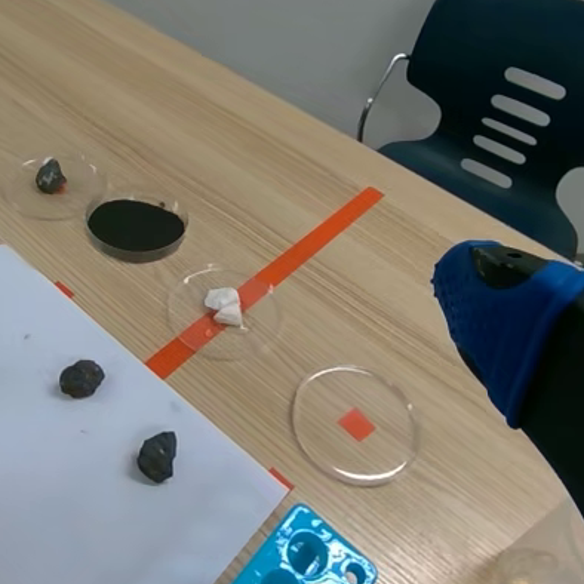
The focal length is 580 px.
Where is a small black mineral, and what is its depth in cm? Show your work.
Location: (157, 451)
Opposite edges: (156, 435), (156, 482)
Span in pixels = 482 - 435 = 47 px
Real span: about 2.8 cm
Distance from the camera = focal length * real span / span in pixels = 580 * 2.8 / 47 = 34.6 cm
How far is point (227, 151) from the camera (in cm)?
62.0
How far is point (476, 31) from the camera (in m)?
1.024
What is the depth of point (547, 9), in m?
0.979
